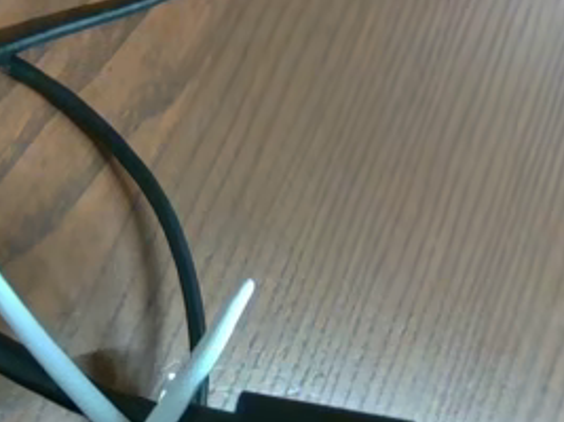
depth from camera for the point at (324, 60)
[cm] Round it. Roughly 22 cm.
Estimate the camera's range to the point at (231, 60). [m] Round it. Roughly 0.20 m.
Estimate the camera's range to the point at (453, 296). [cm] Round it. Roughly 23 cm.
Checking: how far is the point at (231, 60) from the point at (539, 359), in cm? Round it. Roughly 14 cm.
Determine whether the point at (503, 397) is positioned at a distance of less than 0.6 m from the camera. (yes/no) Yes.
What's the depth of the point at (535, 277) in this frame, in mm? Roughly 249 mm.
